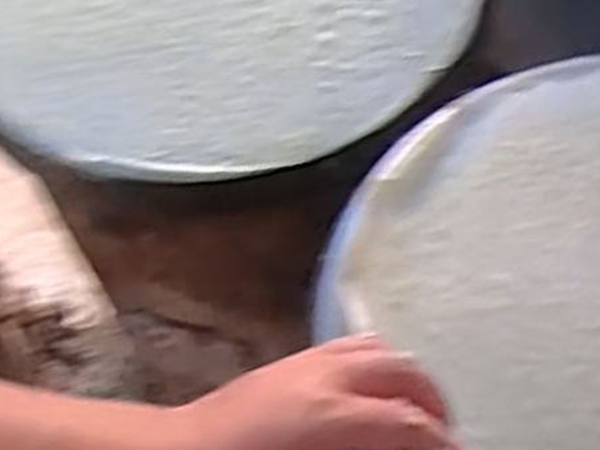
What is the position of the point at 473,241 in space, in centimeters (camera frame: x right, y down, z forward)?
(10.2, 0.9, 56.7)

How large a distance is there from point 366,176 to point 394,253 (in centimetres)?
6.0

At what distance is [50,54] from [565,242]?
1.227 ft

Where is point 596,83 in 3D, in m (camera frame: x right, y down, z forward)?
(0.192, -0.092, 0.615)

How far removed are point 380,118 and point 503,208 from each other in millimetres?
111

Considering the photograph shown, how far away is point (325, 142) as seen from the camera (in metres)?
0.637

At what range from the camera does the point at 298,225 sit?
68.0 cm

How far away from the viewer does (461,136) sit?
23.82 inches

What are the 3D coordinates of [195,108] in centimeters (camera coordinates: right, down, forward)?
(-6.7, -7.6, 65.5)

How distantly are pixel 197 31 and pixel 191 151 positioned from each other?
0.096 meters

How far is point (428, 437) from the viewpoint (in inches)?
16.04

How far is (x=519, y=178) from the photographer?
58.2 cm

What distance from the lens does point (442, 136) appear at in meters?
0.608

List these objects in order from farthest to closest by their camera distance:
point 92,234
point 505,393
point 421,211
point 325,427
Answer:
point 92,234
point 421,211
point 505,393
point 325,427

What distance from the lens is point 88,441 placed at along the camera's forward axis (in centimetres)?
41.6

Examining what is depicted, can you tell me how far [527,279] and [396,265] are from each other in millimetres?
76

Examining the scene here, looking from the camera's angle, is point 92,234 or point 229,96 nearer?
point 229,96

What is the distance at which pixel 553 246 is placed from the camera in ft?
1.816

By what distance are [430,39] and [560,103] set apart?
0.328 feet

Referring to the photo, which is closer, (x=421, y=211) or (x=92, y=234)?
(x=421, y=211)

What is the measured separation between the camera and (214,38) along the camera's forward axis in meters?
0.679

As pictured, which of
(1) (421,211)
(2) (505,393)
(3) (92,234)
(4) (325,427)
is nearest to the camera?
(4) (325,427)

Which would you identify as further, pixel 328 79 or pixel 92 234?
pixel 92 234
